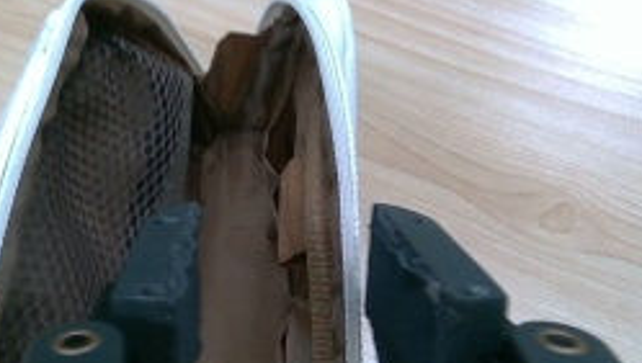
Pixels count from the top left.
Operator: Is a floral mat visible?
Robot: no
